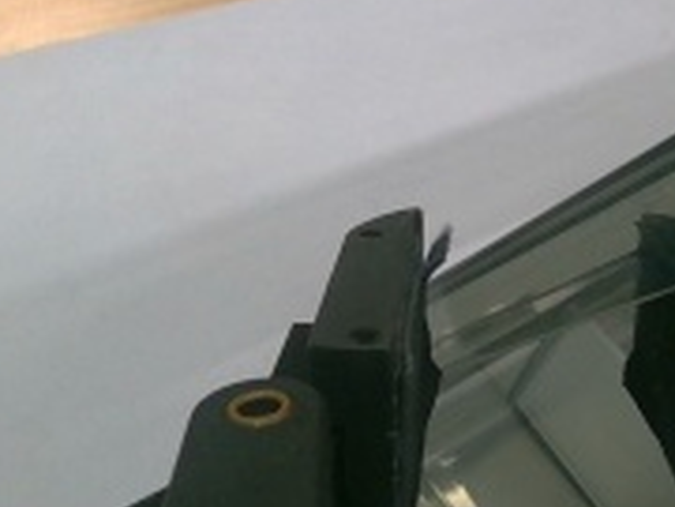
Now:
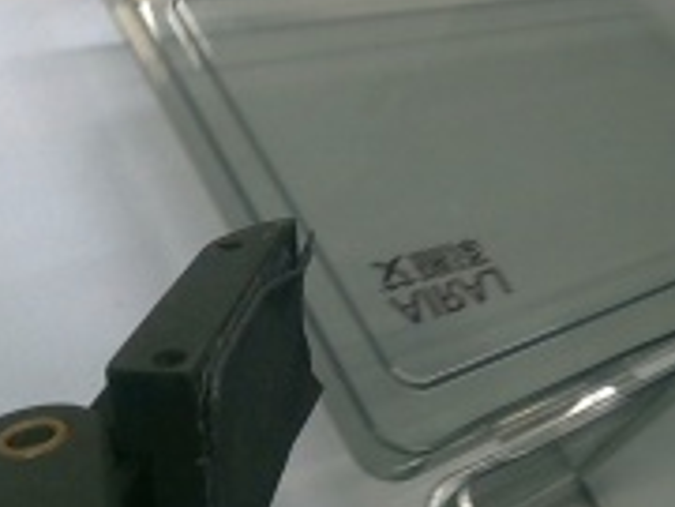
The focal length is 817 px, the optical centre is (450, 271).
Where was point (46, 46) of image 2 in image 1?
[12, 106]
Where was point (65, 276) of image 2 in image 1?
[57, 299]
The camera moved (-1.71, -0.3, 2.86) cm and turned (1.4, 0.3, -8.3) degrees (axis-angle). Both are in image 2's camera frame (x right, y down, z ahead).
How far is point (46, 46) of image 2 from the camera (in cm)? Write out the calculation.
In image 1: (12, 106)
Lens distortion: small
Corrected for the turn = (12, 106) rotated by (-1.4, -0.3, 8.3) degrees = (36, 65)
Disparity in y = 65 - 46 = 19 px
Pixels from centre = 65 - 271 = -206 px
Depth = (focal length · move down - pixels from centre · move ahead) / disparity = (817 · (-0.3) - (-206) · 2.86) / 19 = (-245.1 - (-589.16)) / 19 = 344.06 / 19 = 18.1 cm
